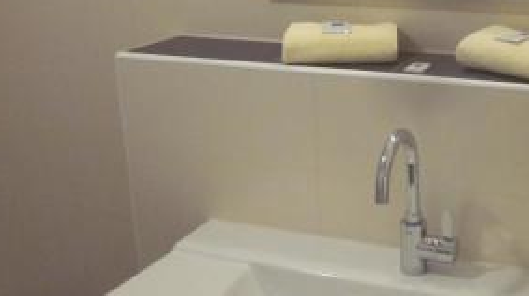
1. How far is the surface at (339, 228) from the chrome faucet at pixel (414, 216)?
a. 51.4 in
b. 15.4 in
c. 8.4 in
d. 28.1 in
c
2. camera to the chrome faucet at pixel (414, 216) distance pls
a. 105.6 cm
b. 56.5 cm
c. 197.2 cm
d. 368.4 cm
c
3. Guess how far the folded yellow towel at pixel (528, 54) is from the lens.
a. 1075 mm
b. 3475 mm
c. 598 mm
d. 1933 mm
d
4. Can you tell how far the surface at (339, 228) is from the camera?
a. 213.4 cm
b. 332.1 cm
a
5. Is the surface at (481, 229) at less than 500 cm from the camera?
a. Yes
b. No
a
